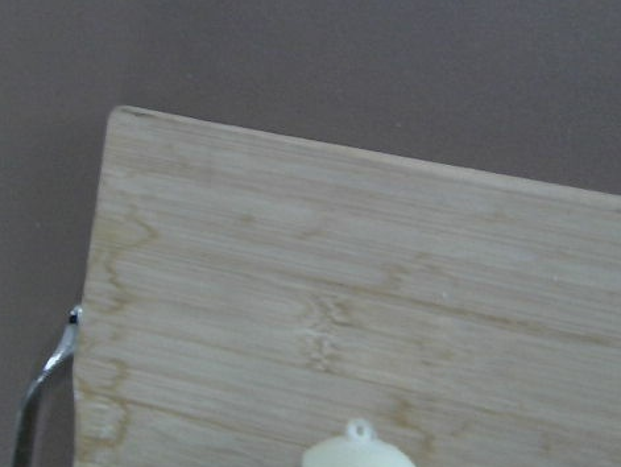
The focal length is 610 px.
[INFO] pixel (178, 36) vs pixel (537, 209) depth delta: 2.6 cm
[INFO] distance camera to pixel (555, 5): 17.3 cm
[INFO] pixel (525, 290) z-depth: 16.3 cm
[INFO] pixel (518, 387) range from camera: 16.6 cm
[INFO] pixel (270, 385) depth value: 17.4 cm
